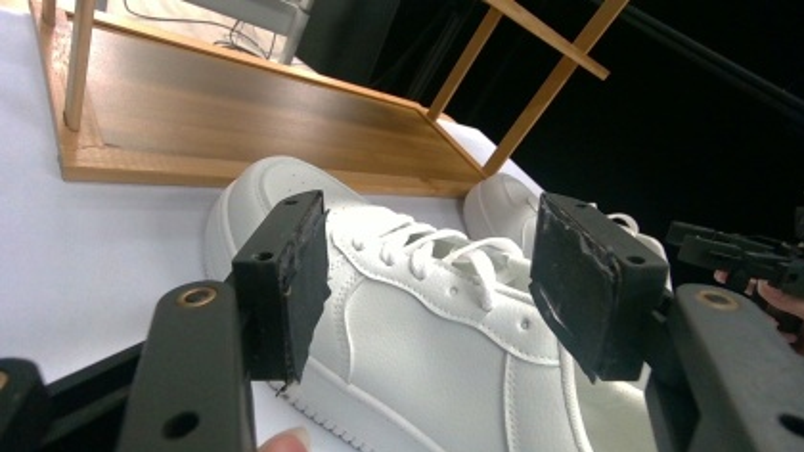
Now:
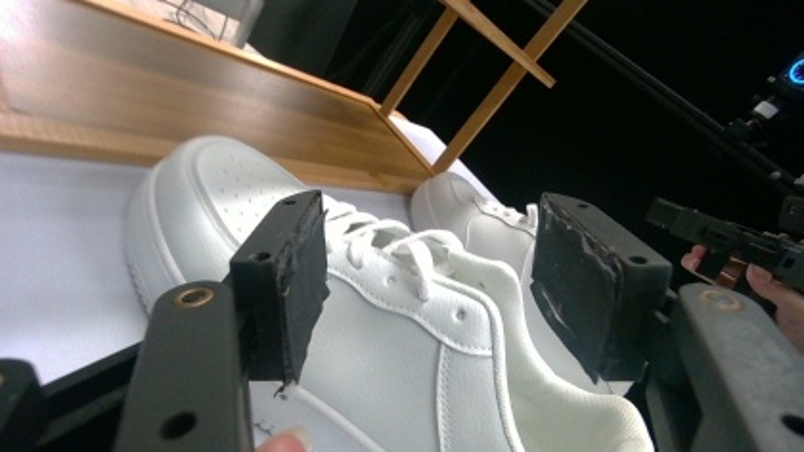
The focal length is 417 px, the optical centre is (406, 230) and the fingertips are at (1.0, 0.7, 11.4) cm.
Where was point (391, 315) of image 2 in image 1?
[455, 324]
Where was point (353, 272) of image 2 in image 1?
[416, 284]
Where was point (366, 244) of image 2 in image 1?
[427, 255]
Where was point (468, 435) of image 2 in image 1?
[537, 444]
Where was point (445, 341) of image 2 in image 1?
[510, 351]
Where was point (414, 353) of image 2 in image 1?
[479, 362]
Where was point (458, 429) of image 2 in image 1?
[527, 438]
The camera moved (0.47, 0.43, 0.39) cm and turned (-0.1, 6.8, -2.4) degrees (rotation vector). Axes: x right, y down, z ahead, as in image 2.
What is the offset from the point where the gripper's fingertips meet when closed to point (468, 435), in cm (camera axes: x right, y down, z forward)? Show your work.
Match in image 1: (537, 444)
Lens distortion: small, but the shift is too small to rely on once the turn is undone
Depth ~ 14.7 cm
Right of the camera = (x - centre x) * depth / focal length = (468 - 406) * 14.7 / 417 = 2.2 cm
Down from the camera = (y - centre y) * depth / focal length = (435 - 230) * 14.7 / 417 = 7.2 cm
From the fingertips = (right, down, depth) - fingertips = (2.2, 7.2, 14.7) - (1.0, 0.7, 11.4) = (1.2, 6.5, 3.3) cm
Between the fingers? no
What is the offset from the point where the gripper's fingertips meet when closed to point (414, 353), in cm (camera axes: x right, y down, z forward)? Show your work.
Match in image 1: (479, 362)
Lens distortion: small, but the shift is too small to rely on once the turn is undone
Depth ~ 15.5 cm
Right of the camera = (x - centre x) * depth / focal length = (414 - 406) * 15.5 / 417 = 0.3 cm
Down from the camera = (y - centre y) * depth / focal length = (353 - 230) * 15.5 / 417 = 4.6 cm
From the fingertips = (right, down, depth) - fingertips = (0.3, 4.6, 15.5) - (1.0, 0.7, 11.4) = (-0.7, 3.9, 4.1) cm
Between the fingers? no
